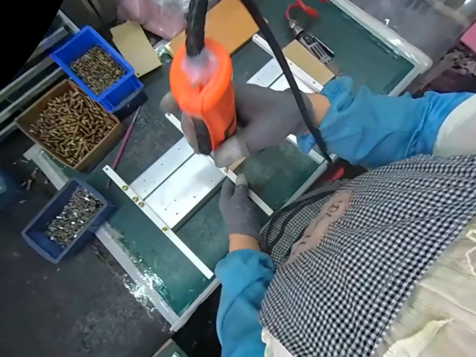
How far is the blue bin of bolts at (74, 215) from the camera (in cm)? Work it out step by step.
Endpoints: (95, 189), (37, 253)
Physical span ≈ 17.4 cm
Apparent span = √((95 − 37)² + (253 − 189)²) = 86 px
Focal length ≈ 240 px
Depth = focal length × physical span / apparent span = 240 × 17.4 / 86 = 48.6 cm
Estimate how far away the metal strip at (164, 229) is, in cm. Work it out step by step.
Endpoints: (104, 166), (212, 277)
Physical span ≈ 28.7 cm
Apparent span = √((212 − 104)² + (277 − 166)²) = 155 px
Depth = focal length × physical span / apparent span = 240 × 28.7 / 155 = 44.4 cm
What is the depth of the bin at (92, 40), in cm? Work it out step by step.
Endpoints: (69, 39), (129, 100)
Physical span ≈ 17.9 cm
Apparent span = √((129 − 69)² + (100 − 39)²) = 86 px
Depth = focal length × physical span / apparent span = 240 × 17.9 / 86 = 50.0 cm
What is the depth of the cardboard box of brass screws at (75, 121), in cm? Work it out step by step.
Endpoints: (37, 100), (105, 155)
Physical span ≈ 19.4 cm
Apparent span = √((105 − 37)² + (155 − 100)²) = 87 px
Depth = focal length × physical span / apparent span = 240 × 19.4 / 87 = 53.5 cm
